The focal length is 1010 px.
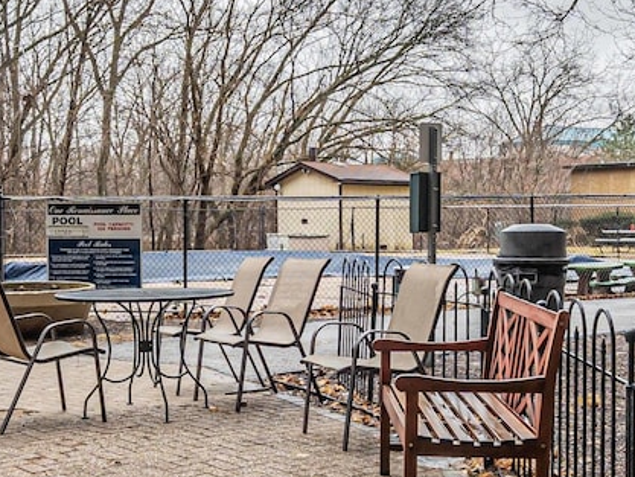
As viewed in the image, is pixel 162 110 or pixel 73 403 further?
pixel 162 110

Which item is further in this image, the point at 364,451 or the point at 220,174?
the point at 220,174

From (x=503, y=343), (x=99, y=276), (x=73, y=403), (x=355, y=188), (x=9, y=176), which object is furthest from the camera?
(x=355, y=188)

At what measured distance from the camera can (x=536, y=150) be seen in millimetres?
36870

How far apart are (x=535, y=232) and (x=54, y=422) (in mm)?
3583

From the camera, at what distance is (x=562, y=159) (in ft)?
129

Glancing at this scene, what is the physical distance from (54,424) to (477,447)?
3429 mm

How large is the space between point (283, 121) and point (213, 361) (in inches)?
843

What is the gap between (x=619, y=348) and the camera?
9166 mm

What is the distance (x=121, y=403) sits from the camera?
23.5 ft

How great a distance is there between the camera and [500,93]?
31.6 metres

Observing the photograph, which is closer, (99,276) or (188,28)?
(99,276)

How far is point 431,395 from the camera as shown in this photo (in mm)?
4893

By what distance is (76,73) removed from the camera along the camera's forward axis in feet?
85.9

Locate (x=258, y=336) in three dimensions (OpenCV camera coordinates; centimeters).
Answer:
(-44, 72, 747)

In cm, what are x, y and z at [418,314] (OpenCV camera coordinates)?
(62, 47, 618)

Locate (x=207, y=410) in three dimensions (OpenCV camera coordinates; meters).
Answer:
(-0.74, 1.16, 6.84)

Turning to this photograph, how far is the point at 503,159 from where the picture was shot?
36140 millimetres

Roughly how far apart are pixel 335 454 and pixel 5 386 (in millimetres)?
3357

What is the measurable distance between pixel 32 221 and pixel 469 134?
13.2 meters

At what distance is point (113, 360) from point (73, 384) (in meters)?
1.41

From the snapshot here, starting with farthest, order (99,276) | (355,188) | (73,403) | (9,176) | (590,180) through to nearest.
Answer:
1. (590,180)
2. (355,188)
3. (9,176)
4. (99,276)
5. (73,403)

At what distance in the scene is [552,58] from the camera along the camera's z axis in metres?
34.1
